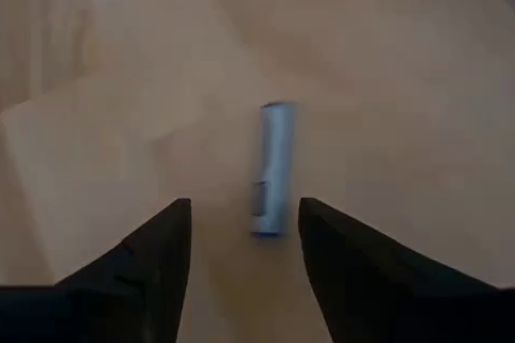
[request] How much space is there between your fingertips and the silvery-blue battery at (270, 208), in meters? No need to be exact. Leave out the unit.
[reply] 0.01
